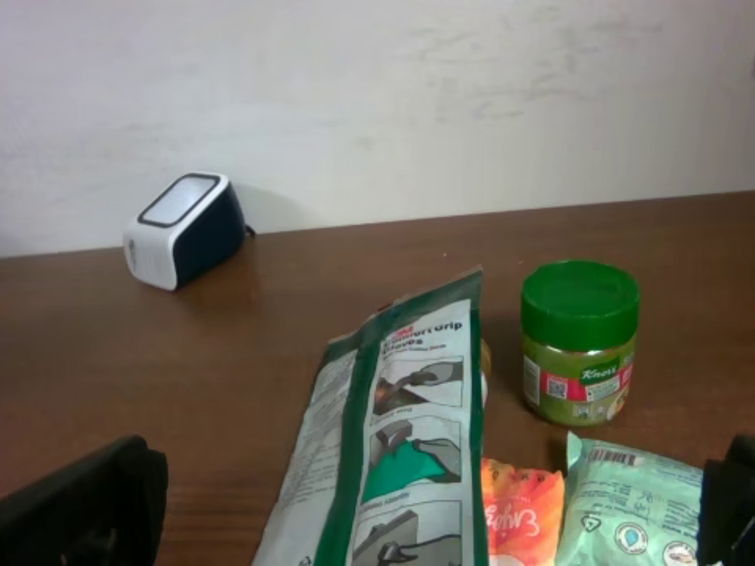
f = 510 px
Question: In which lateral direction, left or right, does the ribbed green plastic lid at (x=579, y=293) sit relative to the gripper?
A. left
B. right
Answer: B.

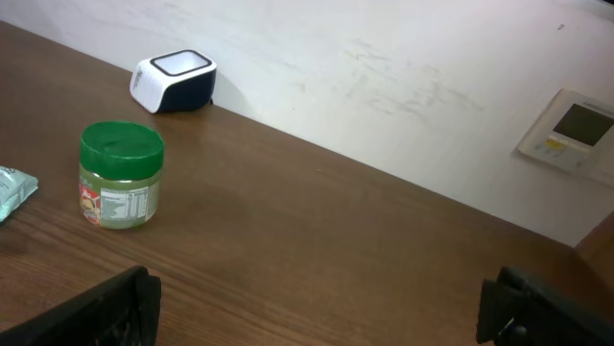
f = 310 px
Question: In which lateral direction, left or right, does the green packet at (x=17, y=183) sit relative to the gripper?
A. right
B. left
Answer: B.

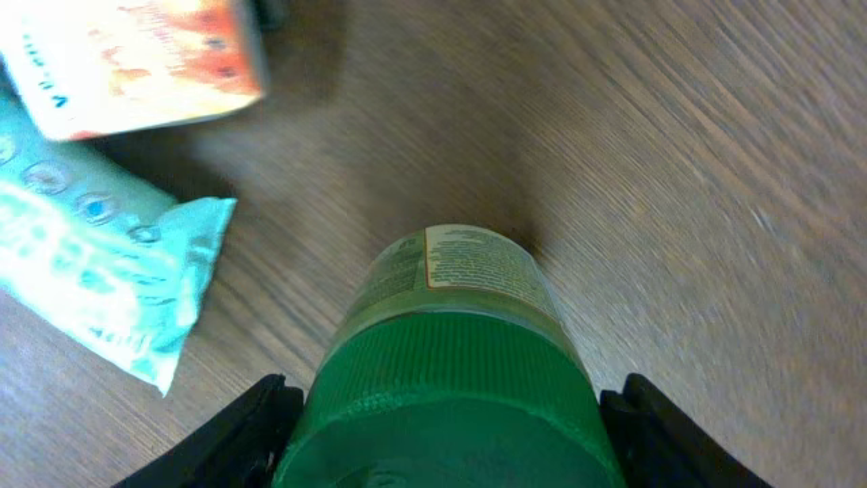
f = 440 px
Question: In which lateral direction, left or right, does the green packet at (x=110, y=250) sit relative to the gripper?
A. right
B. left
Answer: B.

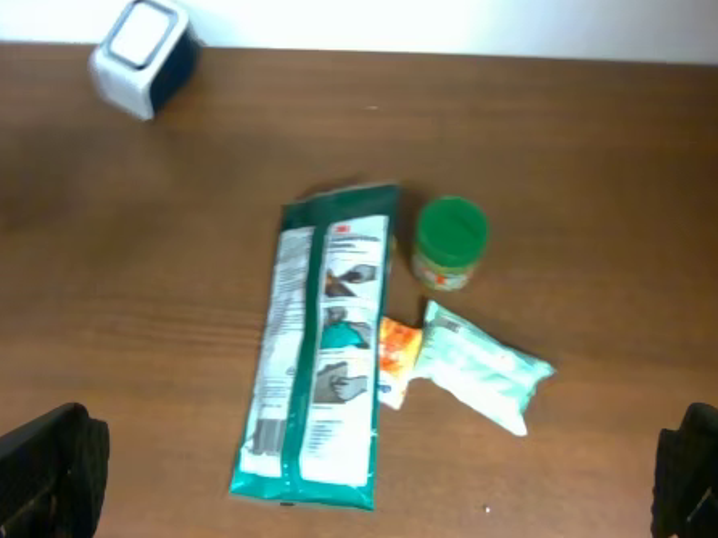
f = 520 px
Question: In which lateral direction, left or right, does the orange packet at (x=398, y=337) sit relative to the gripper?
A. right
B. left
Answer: A.

